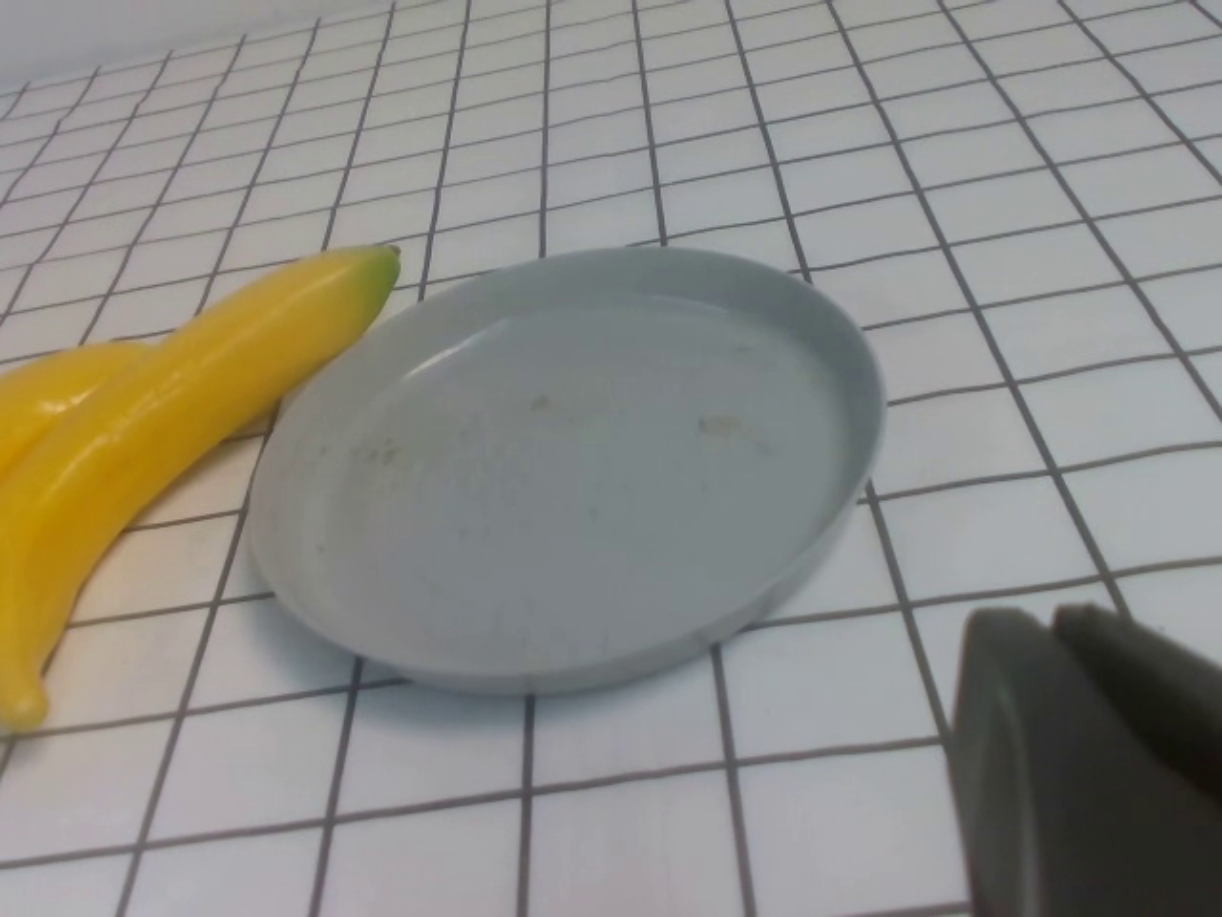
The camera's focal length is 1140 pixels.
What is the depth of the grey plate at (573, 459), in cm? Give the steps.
True span: about 17.8 cm
Opposite edges: (269, 584), (873, 361)
Span in pixels = sqrt((873 - 269)^2 + (584 - 361)^2) = 644 px
Depth = focal length * true span / span in pixels = 1140 * 17.8 / 644 = 31.5 cm
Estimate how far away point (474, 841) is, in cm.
25.6
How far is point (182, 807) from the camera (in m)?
0.279
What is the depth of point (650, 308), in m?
0.395
